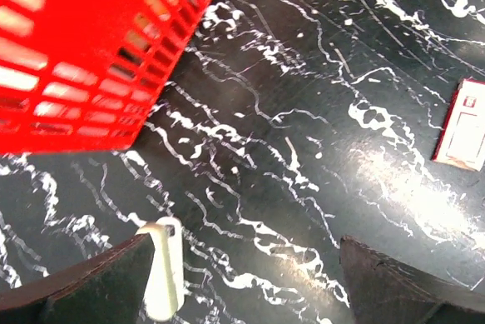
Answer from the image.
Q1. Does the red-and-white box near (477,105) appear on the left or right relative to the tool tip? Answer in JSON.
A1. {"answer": "right"}

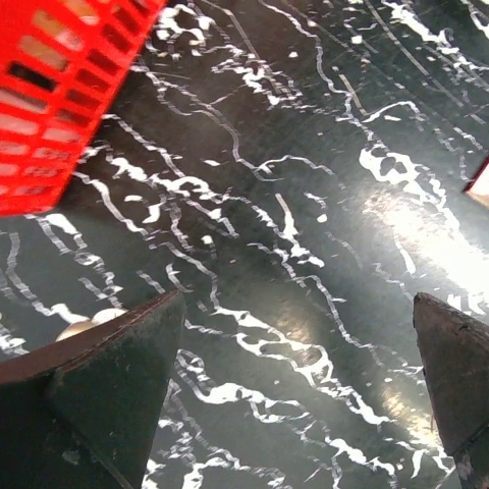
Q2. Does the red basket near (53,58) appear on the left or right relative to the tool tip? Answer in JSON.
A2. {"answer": "left"}

